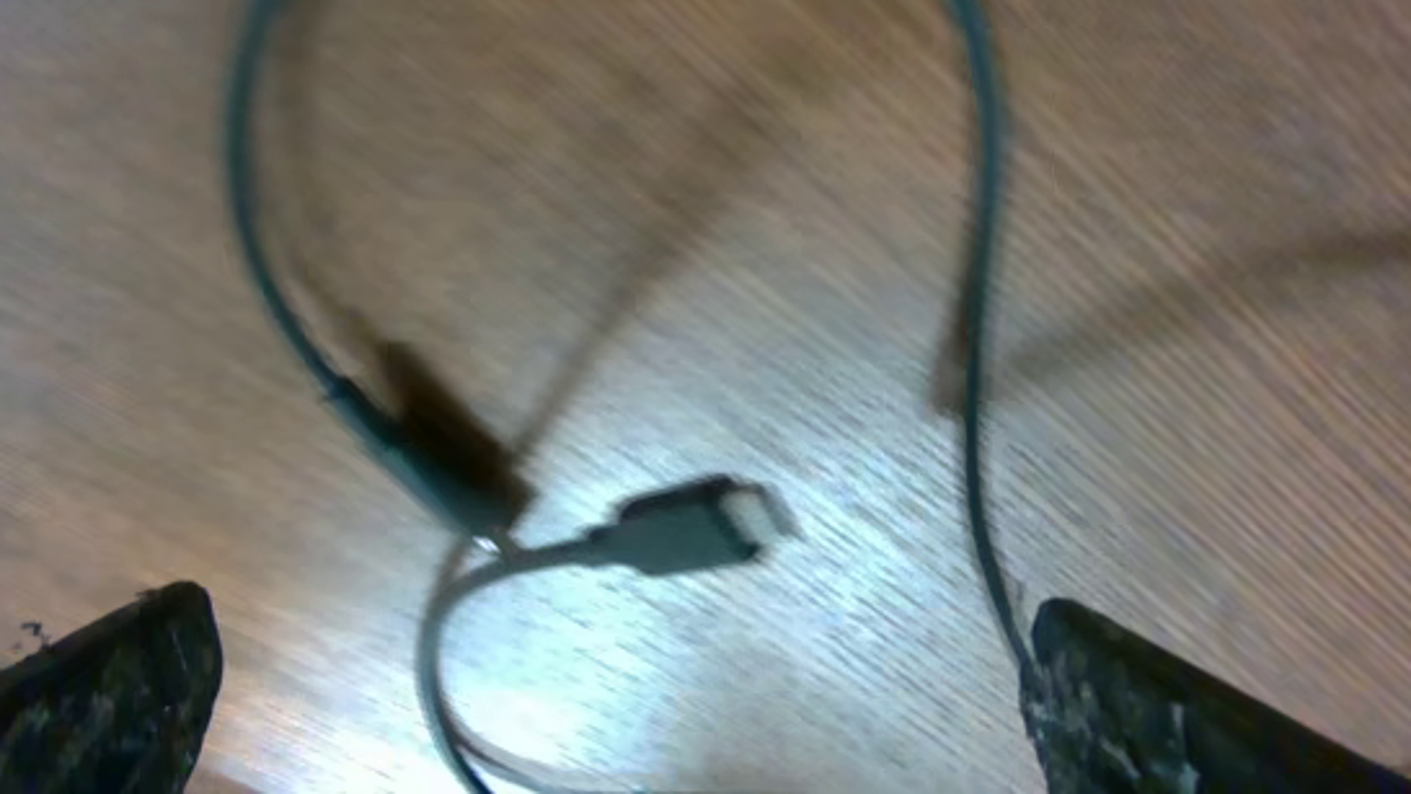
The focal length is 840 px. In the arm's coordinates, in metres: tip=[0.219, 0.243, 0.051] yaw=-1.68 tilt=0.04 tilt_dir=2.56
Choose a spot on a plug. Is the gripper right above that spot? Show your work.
Plug: at (696, 526)
Where the gripper would land: (635, 367)
Offset right in the image ≈ 0.012 m
Offset up in the image ≈ -0.036 m
Image right, in the arm's axes = (cos(yaw), sin(yaw)) = (cos(-1.68), sin(-1.68)) = (-0.109, -0.994)
Image up, in the arm's axes = (-sin(yaw), cos(yaw)) = (0.994, -0.109)
Move = offset right × image right + offset up × image up = 0.012 × (-0.109, -0.994) + (-0.036) × (0.994, -0.109) = (-0.037, -0.008) m
New position = tip + move = (0.219, 0.243) + (-0.037, -0.008) = (0.182, 0.235) m
Length of the move = √((-0.037)² + (-0.008)²) = 0.038 m
Lined up (within 0.02 m)? 0.038 ≥ 0.02, so no
